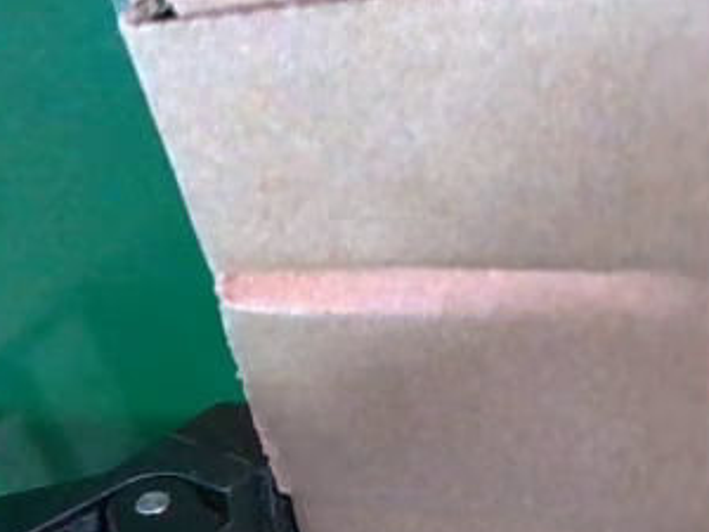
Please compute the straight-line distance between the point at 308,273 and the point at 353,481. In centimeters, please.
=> It comes to 2.9 cm.
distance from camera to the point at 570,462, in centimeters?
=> The depth is 12.0 cm.
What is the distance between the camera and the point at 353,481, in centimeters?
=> Close to 13.0 cm.
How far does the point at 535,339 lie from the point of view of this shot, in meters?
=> Roughly 0.114 m from the viewpoint.
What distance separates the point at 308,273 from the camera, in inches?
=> 4.7 in from the camera.
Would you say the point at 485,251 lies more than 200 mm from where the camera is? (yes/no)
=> No
